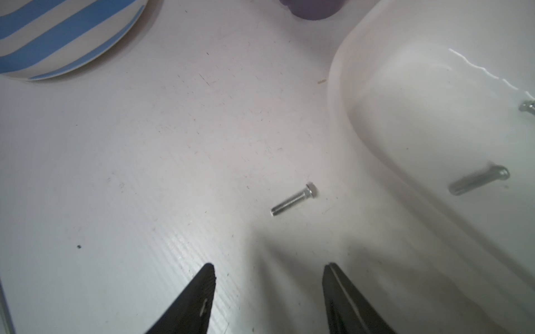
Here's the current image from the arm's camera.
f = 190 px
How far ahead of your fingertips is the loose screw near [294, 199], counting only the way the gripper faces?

5 cm.

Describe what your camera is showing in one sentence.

Two dark gripper fingers reach over a pale surface where a small metal screw lies beside a white container holding more screws, with part of a blue-and-white striped item in the upper left corner.

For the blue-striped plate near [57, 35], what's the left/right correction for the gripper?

22 cm left.

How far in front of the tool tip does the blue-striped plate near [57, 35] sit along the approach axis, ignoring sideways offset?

17 cm.

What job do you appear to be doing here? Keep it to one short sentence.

I seem to be picking up screws, perhaps moving them into or out of the white container.

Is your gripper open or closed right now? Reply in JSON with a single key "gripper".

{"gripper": "open"}

